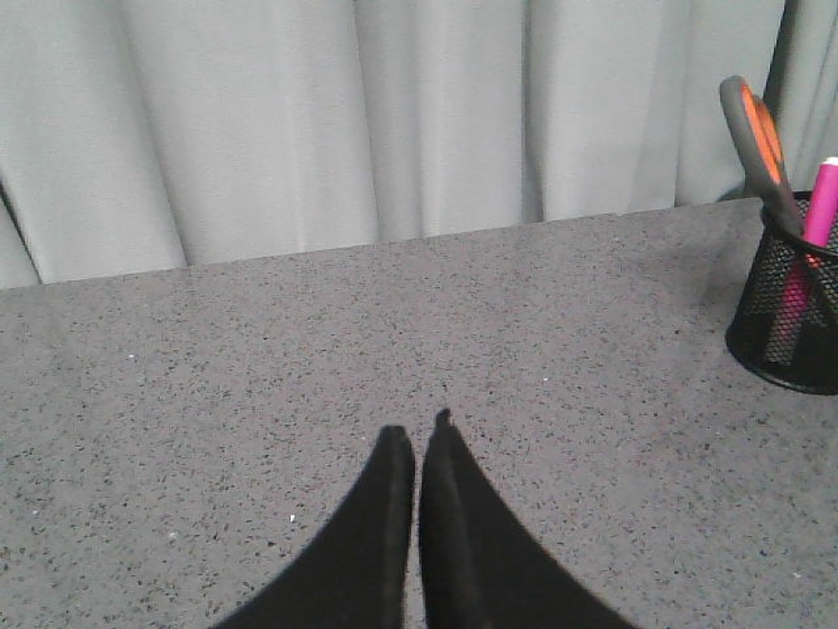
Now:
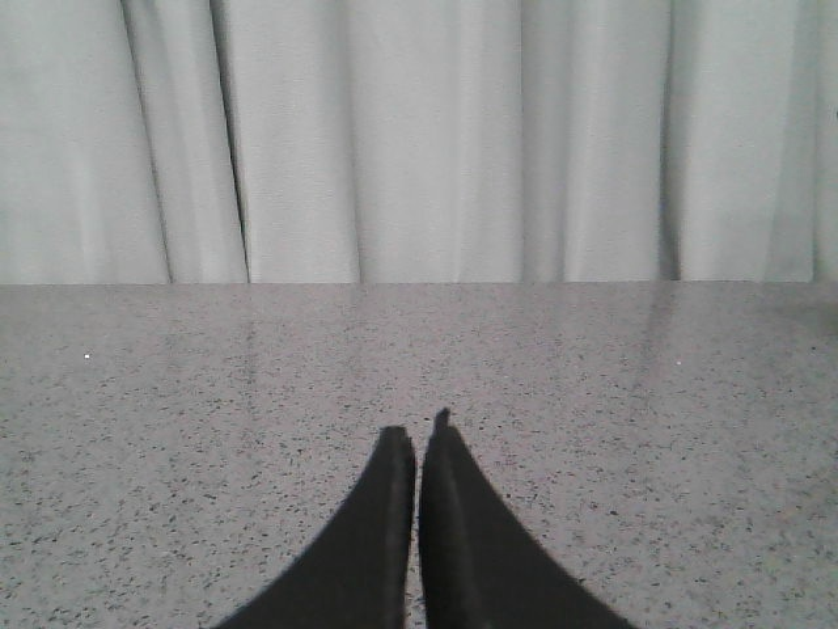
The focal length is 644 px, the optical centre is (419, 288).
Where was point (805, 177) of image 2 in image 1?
[673, 102]
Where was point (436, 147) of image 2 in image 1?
[254, 97]
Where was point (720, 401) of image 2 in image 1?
[589, 445]
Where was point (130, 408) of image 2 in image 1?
out of view
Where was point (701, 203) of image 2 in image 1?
[565, 139]
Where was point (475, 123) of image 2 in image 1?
[299, 74]
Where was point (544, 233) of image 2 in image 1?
[397, 184]
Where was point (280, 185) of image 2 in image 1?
[52, 167]
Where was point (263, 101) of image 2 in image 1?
out of view
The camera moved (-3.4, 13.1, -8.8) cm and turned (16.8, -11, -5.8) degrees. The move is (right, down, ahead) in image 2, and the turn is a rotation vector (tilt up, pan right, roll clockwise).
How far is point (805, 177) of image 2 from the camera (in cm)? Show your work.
Match in image 1: (673, 102)
Lens distortion: small
Without the rotation = (673, 102) rotated by (-16.8, 11, 5.8) degrees = (827, 322)
Disparity in y = 322 − 177 = 145 px
Pixels from centre = 322 − 288 = 34 px
Depth = (focal length × move down − pixels from centre × move ahead) ÷ disparity = (644 × 13.1 − 34 × (-8.8)) ÷ 145 = (8436.4 − (-299.2)) ÷ 145 = 8735.6 ÷ 145 = 60.2 cm
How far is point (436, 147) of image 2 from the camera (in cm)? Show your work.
Match in image 1: (254, 97)
Lens distortion: small
Without the rotation = (254, 97) rotated by (-16.8, 11, 5.8) degrees = (395, 285)
Disparity in y = 285 − 147 = 138 px
Pixels from centre = 285 − 288 = -3 px
Depth = (focal length × move down − pixels from centre × move ahead) ÷ disparity = (644 × 13.1 − (-3) × (-8.8)) ÷ 138 = (8436.4 − 26.4) ÷ 138 = 8410 ÷ 138 = 60.9 cm
